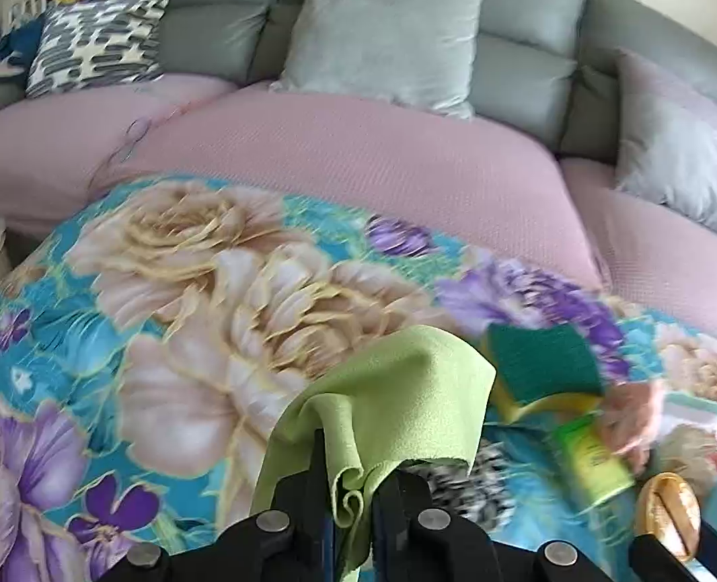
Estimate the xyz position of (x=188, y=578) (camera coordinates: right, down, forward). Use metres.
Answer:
(-0.032, 0.054, 0.060)

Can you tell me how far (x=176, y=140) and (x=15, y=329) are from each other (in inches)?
16.21

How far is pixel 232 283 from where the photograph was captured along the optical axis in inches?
13.10

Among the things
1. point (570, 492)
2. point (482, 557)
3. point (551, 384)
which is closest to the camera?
point (482, 557)

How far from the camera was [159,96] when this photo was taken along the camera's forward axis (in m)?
0.773

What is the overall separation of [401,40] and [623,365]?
2.371 ft

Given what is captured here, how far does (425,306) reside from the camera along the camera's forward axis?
351 millimetres

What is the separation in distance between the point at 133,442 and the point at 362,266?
0.792ft

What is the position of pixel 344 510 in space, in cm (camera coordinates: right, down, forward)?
(-0.3, 5.1, 8.7)

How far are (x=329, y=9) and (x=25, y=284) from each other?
0.797m

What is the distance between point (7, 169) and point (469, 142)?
0.907 metres

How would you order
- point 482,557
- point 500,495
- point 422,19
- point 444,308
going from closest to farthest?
point 482,557 < point 500,495 < point 444,308 < point 422,19

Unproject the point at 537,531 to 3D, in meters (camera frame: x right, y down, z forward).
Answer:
(0.116, 0.149, 0.213)

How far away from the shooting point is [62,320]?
0.274m

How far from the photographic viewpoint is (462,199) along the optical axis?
508 mm

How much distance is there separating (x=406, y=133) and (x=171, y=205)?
39.1 centimetres

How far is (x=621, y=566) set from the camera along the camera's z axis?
0.630 feet

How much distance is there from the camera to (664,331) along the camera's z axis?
0.378m

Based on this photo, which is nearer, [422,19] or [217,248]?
[217,248]

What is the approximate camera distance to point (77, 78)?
77.3cm

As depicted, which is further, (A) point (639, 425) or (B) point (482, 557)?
(A) point (639, 425)

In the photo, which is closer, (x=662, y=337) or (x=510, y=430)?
(x=510, y=430)

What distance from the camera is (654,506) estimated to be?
138 mm
